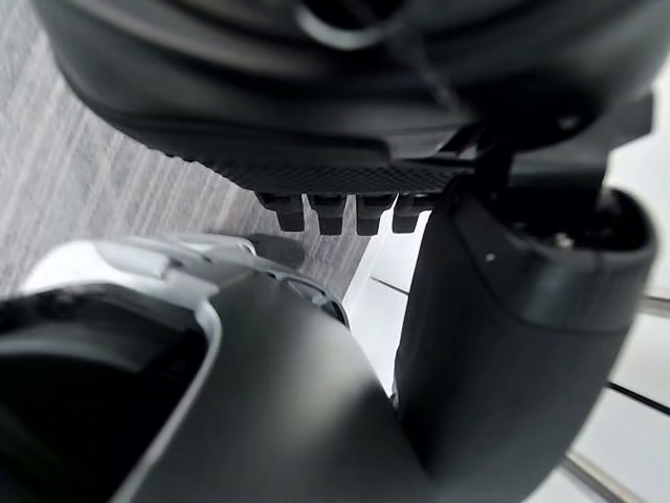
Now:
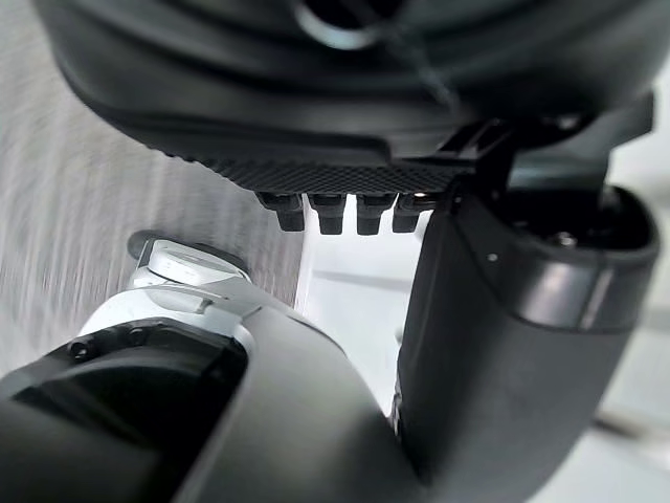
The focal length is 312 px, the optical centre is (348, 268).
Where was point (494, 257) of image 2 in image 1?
on the gripper
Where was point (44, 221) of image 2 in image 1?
[122, 166]
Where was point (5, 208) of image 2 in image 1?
[90, 146]
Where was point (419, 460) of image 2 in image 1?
on the gripper
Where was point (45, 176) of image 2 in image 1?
hidden
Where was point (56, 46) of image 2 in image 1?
on the gripper
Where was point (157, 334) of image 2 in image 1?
on the gripper
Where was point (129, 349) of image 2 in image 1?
on the gripper
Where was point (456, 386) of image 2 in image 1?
on the gripper
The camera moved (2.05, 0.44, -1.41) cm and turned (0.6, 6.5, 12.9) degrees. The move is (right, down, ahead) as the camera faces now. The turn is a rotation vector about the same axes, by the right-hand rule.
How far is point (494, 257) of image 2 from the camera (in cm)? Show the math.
In image 1: it moves with the camera, so can't triangulate
Estimated depth ≈ 5.0 cm
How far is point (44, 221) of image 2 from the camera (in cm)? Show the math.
In image 1: (122, 166)
Lens distortion: small
Corrected for the turn = (122, 166) rotated by (-0.6, -6.5, -12.9) degrees = (45, 222)
Disparity in x = 45 - 44 = 1 px, too small to triangulate
Estimated depth ≈ 53.1 cm
